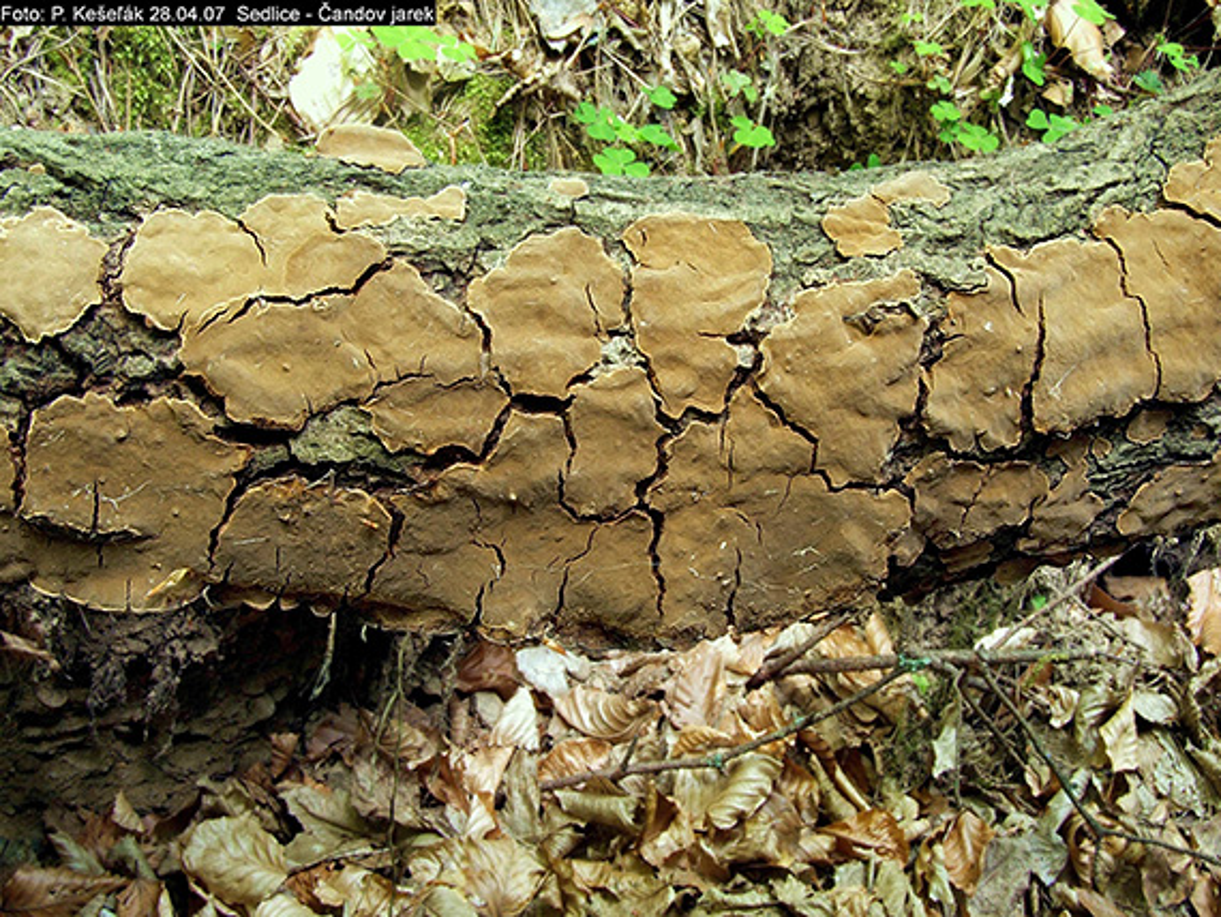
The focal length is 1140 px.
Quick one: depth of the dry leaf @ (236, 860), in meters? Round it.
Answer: 0.65 meters
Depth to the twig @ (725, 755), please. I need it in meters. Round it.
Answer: 0.69 meters
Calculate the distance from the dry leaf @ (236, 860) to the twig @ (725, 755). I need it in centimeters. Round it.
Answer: 29 centimeters
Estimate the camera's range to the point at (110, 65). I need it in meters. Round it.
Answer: 0.89 meters
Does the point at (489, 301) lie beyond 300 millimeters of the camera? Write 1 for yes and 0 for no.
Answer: 1
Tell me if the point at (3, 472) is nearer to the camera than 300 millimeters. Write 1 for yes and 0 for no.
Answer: 0
